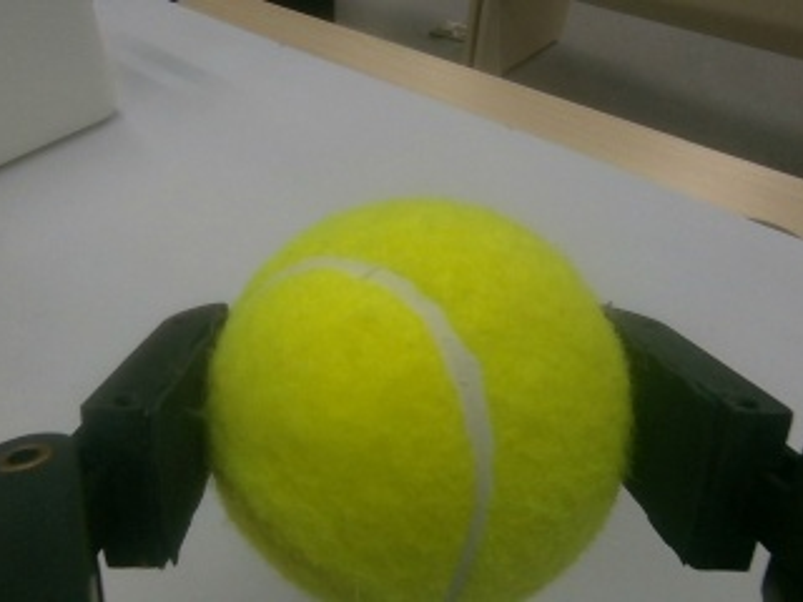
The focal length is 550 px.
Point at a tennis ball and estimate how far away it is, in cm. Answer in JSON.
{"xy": [420, 417], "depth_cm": 6.6}
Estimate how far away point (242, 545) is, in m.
0.173
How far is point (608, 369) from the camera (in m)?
0.078
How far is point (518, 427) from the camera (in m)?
0.069
